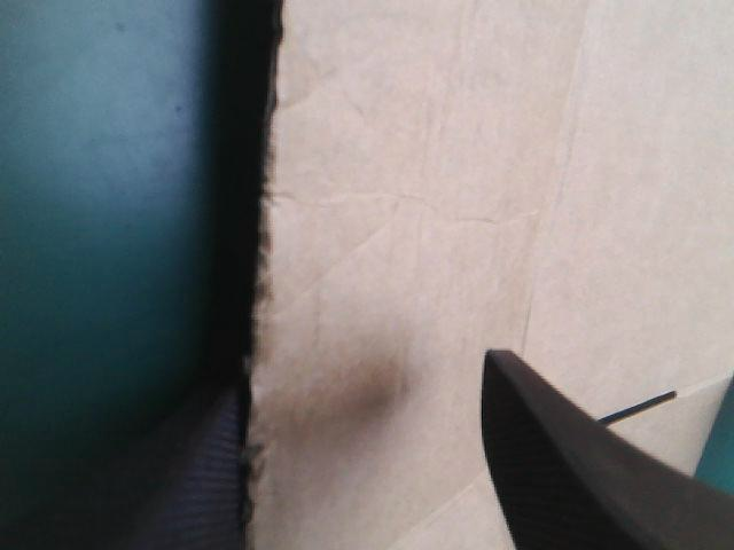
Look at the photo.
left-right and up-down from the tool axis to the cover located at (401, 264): 8 mm right / 23 mm up
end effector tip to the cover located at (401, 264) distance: 30 mm
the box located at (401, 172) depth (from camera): 121 mm
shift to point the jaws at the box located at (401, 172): 7 mm right / 44 mm up
